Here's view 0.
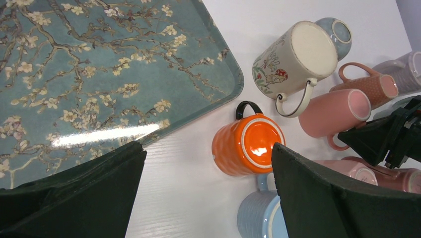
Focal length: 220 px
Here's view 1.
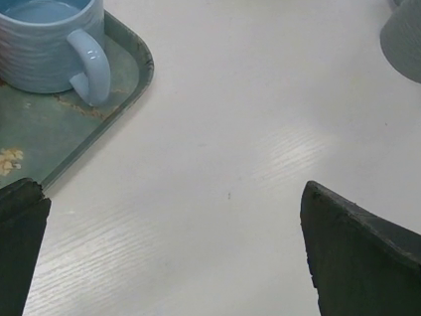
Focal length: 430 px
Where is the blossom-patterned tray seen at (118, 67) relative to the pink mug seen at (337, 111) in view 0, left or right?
Left

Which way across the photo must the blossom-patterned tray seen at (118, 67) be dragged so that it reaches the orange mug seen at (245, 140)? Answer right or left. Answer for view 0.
Right

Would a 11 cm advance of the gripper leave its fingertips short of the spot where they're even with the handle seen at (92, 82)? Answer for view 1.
Yes

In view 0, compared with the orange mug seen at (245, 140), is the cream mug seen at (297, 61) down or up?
Up

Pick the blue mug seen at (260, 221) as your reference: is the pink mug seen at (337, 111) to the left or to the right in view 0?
Right

